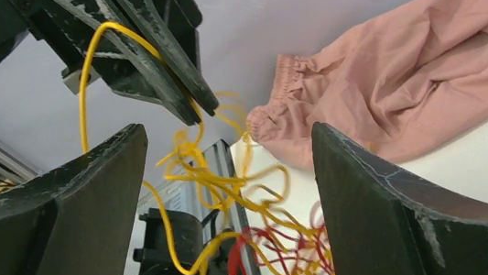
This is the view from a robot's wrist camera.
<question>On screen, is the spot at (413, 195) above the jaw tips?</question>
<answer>No</answer>
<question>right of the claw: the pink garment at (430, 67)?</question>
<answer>Yes</answer>
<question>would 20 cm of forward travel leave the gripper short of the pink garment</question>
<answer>Yes</answer>
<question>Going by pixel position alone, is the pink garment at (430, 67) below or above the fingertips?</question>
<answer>Above</answer>
